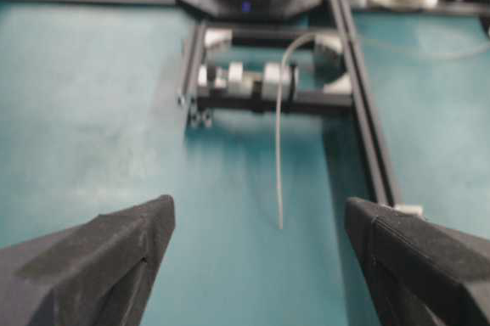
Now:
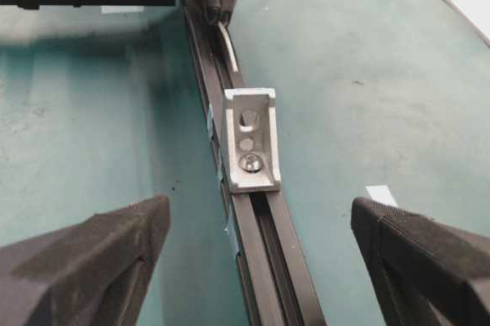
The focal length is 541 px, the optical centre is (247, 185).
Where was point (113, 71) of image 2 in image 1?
[309, 166]
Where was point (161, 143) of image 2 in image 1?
[343, 219]
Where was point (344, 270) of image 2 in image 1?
hidden
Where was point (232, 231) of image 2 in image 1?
hidden
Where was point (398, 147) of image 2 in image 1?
out of view
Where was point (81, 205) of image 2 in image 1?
[301, 255]
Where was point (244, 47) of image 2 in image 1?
[392, 152]
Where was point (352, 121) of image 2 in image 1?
[462, 214]
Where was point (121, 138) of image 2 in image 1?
[319, 214]
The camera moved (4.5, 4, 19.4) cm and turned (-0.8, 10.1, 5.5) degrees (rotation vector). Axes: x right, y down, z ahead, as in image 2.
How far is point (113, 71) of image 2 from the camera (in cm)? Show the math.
In image 1: (309, 166)
Lens distortion: small
Corrected for the turn = (309, 166) rotated by (0.8, -10.1, -5.5) degrees = (211, 157)
Parallax in x = 211 − 113 = 98 px
Pixels from centre = 211 − 247 = -36 px
Depth = (focal length × move right − pixels from centre × move ahead) ÷ parallax = (541 × 4.5 − (-36) × 19.4) ÷ 98 = (2434.5 − (-698.4)) ÷ 98 = 3132.9 ÷ 98 = 32.0 cm
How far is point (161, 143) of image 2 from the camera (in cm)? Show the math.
In image 1: (343, 219)
Lens distortion: small
Corrected for the turn = (343, 219) rotated by (0.8, -10.1, -5.5) degrees = (249, 206)
Parallax in x = 249 − 161 = 88 px
Pixels from centre = 249 − 247 = 2 px
Depth = (focal length × move right − pixels from centre × move ahead) ÷ parallax = (541 × 4.5 − 2 × 19.4) ÷ 88 = (2434.5 − 38.8) ÷ 88 = 2395.7 ÷ 88 = 27.2 cm
